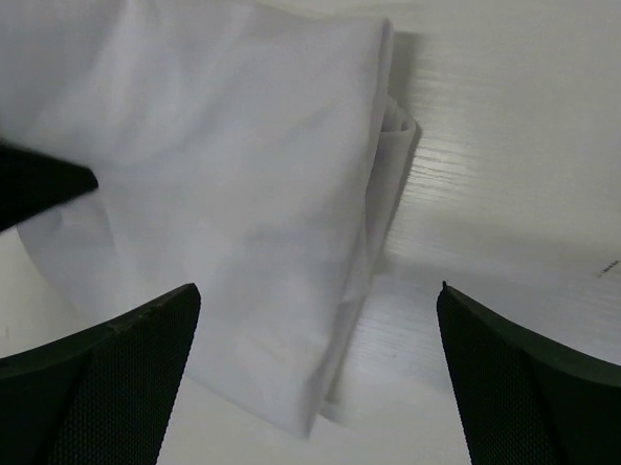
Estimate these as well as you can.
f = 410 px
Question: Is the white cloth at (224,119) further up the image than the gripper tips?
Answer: Yes.

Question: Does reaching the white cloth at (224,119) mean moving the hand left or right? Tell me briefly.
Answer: Left.

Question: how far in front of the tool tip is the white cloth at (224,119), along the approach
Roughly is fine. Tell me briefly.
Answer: 0.12 m in the pointing direction.

